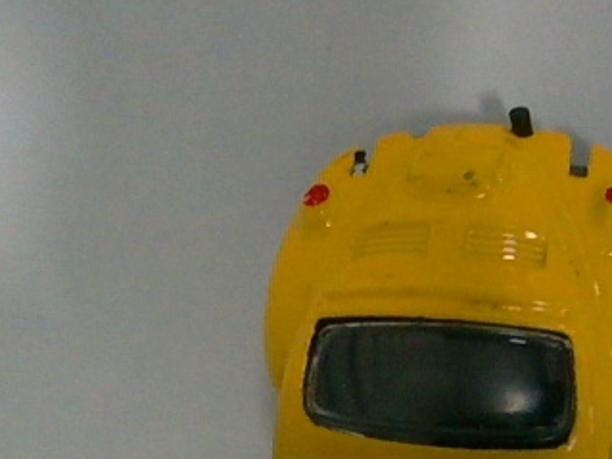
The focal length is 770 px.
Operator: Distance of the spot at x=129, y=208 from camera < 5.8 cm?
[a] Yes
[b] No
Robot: b
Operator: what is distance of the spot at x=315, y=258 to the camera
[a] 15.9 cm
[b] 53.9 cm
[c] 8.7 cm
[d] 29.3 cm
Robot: c
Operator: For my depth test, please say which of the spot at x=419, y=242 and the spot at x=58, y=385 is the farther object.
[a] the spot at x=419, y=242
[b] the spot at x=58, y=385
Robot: b
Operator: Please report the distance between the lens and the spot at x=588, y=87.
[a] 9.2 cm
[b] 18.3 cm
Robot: a
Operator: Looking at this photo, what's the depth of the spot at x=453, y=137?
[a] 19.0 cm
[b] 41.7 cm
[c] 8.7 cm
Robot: c
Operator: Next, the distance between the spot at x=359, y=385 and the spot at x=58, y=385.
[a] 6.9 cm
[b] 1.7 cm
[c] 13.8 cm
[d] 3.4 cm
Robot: a
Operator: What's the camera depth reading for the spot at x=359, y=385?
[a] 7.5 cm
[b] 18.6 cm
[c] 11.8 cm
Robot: a
